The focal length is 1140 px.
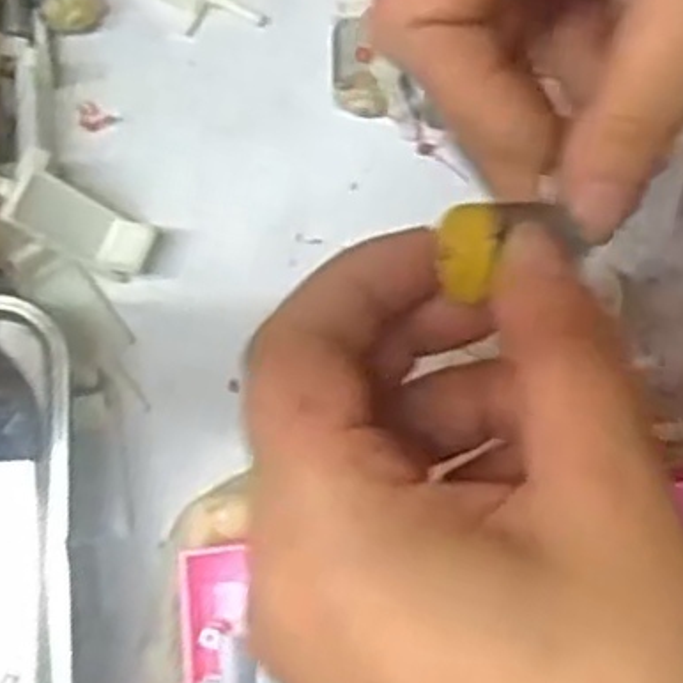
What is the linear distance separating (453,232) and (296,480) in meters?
0.063

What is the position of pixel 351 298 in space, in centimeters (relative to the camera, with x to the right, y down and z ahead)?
(0.2, -0.8, 21.6)

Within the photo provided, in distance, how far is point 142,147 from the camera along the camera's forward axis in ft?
1.177

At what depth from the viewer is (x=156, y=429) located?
0.347 metres

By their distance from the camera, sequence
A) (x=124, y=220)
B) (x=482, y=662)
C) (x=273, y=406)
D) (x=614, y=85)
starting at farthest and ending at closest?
1. (x=124, y=220)
2. (x=614, y=85)
3. (x=273, y=406)
4. (x=482, y=662)

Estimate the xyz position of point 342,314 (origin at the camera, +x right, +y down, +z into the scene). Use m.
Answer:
(0.000, -0.005, 0.213)

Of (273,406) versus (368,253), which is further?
(368,253)

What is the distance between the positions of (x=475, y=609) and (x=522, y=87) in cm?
10.5

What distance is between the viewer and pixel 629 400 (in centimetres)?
19.3

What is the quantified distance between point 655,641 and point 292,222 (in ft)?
0.662

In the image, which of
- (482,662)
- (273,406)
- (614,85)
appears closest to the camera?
(482,662)

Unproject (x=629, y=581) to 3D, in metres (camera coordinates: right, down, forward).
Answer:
(0.045, 0.037, 0.180)

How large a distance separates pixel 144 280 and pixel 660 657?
0.715ft

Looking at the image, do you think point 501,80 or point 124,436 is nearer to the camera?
point 501,80

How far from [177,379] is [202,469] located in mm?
28

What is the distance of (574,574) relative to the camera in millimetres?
179

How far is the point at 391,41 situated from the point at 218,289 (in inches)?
5.68

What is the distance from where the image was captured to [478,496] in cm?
19.2

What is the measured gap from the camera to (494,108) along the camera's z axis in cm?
22.5

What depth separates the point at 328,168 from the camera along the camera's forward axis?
0.351 m

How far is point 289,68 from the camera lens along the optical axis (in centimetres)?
35.6

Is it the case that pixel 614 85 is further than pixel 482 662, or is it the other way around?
pixel 614 85

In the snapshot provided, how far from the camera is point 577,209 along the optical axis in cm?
23.0
